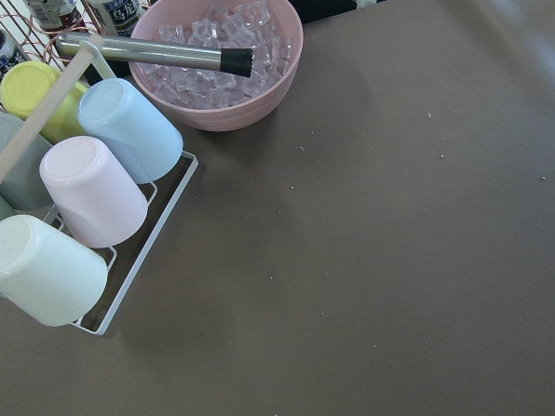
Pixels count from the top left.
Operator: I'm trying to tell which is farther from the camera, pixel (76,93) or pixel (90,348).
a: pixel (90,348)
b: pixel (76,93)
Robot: a: pixel (90,348)
